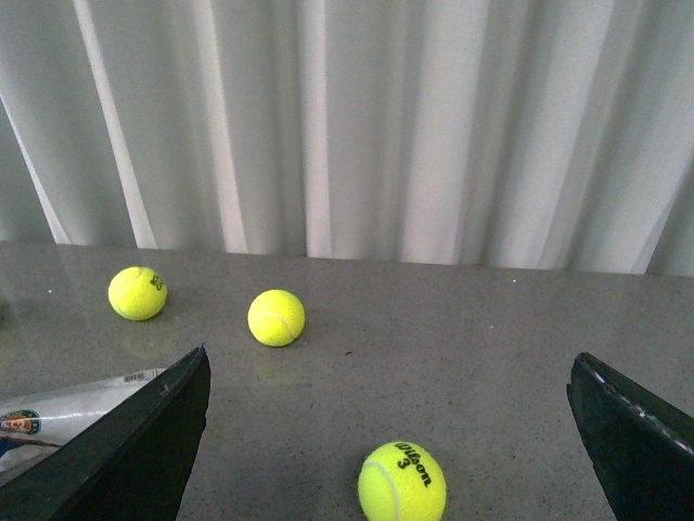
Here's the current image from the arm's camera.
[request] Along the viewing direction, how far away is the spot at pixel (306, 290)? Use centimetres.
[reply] about 63.4 centimetres
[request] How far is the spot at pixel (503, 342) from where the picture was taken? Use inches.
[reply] about 21.3 inches
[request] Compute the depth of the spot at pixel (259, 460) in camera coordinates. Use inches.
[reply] about 15.4 inches
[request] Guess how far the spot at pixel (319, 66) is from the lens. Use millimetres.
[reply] about 562 millimetres
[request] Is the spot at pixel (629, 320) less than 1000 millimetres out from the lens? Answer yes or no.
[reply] yes
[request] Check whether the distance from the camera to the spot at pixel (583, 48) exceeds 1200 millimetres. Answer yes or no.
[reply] no
